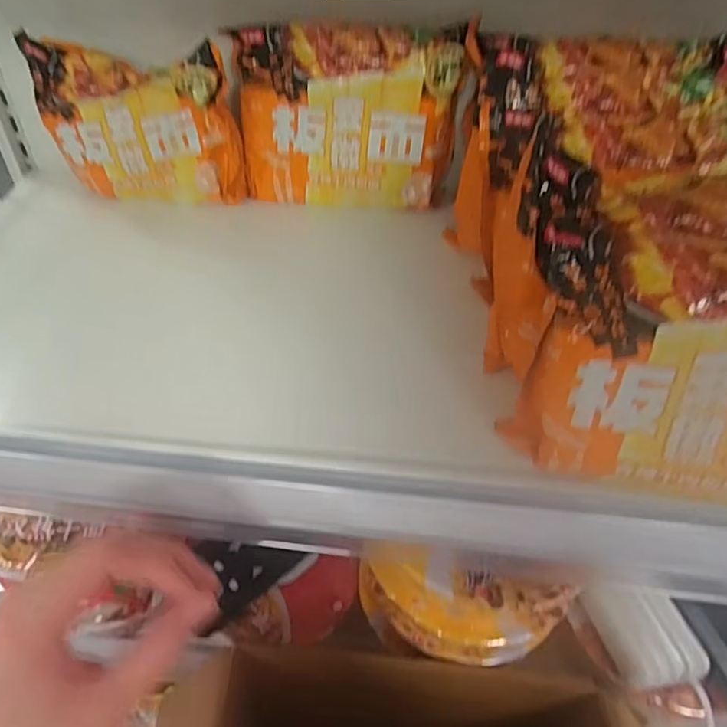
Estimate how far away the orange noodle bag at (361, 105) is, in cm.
45.9
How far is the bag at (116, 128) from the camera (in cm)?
47.4
